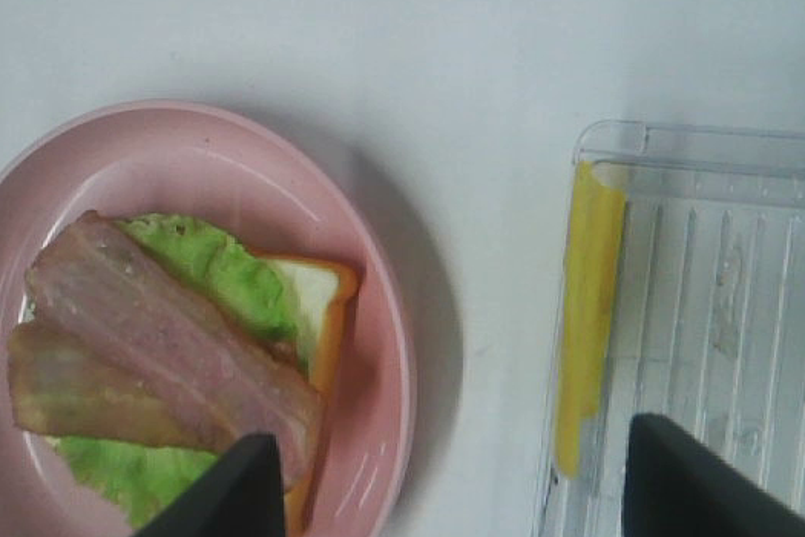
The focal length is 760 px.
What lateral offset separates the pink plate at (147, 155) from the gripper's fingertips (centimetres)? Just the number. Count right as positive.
-11.2
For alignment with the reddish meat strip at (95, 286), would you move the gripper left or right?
left
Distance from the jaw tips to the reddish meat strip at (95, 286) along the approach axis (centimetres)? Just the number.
17.1
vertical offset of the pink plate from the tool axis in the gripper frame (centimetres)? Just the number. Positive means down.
-0.9
